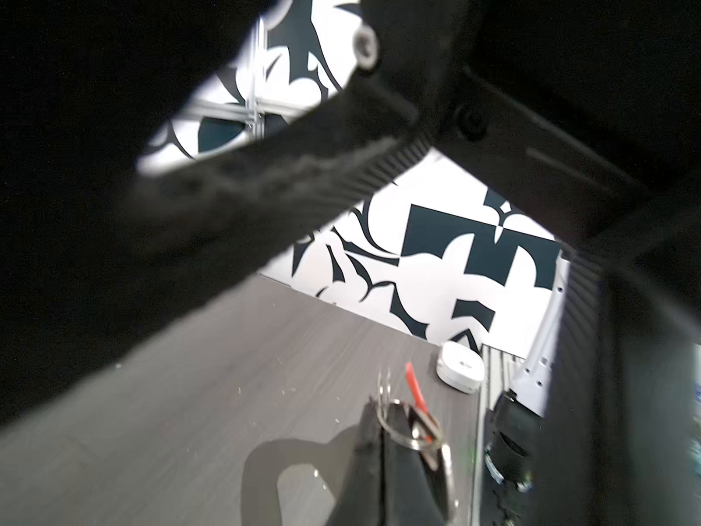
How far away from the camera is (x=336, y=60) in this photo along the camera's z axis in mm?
703

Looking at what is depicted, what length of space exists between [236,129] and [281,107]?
13.4cm

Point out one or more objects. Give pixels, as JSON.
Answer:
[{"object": "keyring", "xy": [447, 465]}]

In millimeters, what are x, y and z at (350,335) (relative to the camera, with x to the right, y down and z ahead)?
(4, 158, 704)

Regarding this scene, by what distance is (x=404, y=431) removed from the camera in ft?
0.256

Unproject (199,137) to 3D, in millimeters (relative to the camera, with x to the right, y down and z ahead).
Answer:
(-354, -279, 726)

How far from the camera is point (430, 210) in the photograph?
2.271ft

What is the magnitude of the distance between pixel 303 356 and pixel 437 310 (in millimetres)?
354

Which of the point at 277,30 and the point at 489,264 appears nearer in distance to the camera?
the point at 489,264

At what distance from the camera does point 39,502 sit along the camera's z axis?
0.378 m

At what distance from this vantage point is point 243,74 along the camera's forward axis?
2.536 feet

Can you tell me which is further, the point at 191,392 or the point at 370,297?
the point at 370,297

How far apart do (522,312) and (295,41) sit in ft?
2.747

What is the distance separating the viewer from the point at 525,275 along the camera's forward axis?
63.7cm

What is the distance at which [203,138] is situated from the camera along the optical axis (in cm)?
73.6

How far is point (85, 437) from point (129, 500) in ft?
0.402

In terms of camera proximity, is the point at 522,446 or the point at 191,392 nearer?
the point at 522,446

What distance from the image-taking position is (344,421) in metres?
0.498
